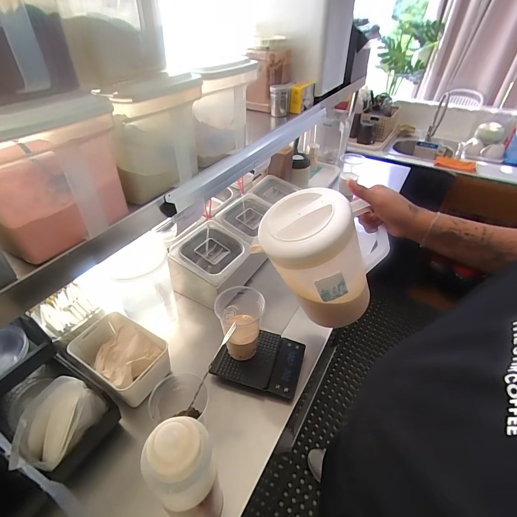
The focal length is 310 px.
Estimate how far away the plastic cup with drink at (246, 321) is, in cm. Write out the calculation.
Edge pixels: (239, 286), (239, 361)
Physical size ~ 15.6 cm
Size in the image = 361 - 286 = 75 px
Distance = focal length * physical size / size in the image = 310 * 15.6 / 75 = 64.5 cm
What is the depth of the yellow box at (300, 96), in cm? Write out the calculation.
Edge pixels: (300, 82), (300, 113)
Physical size ~ 9.6 cm
Size in the image = 113 - 82 = 31 px
Distance = focal length * physical size / size in the image = 310 * 9.6 / 31 = 96.0 cm
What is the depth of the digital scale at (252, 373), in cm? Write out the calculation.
Edge pixels: (218, 353), (298, 379)
Physical size ~ 18.3 cm
Size in the image = sqrt((298 - 218)**2 + (379 - 353)**2) = 84 px
Distance = focal length * physical size / size in the image = 310 * 18.3 / 84 = 67.5 cm
